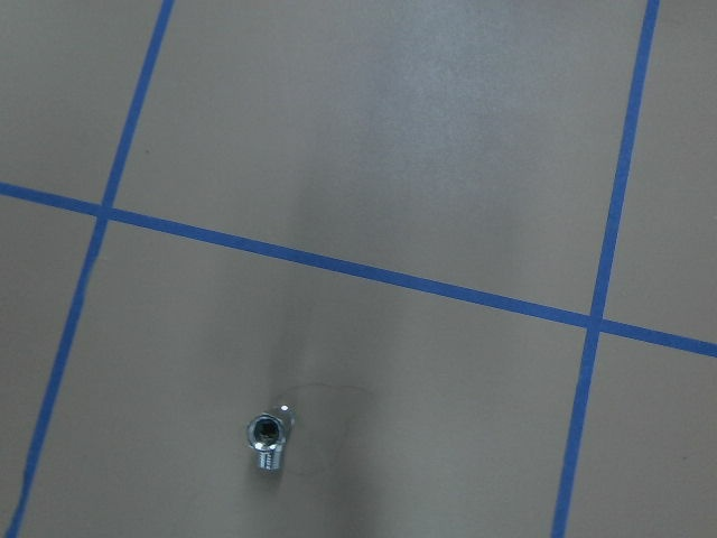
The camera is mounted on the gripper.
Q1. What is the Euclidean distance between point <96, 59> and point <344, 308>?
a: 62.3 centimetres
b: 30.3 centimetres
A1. b

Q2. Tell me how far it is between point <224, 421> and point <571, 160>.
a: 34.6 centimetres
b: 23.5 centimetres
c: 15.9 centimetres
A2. a

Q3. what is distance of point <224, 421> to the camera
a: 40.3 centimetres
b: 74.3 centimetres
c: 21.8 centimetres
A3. a

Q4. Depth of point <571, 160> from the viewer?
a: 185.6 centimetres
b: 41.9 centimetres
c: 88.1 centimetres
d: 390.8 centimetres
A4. b

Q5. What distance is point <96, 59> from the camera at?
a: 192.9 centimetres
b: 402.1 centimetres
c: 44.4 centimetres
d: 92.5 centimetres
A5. c

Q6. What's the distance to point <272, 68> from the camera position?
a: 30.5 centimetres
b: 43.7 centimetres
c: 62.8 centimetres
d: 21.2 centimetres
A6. b

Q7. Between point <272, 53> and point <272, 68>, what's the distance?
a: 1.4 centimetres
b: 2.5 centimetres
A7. a

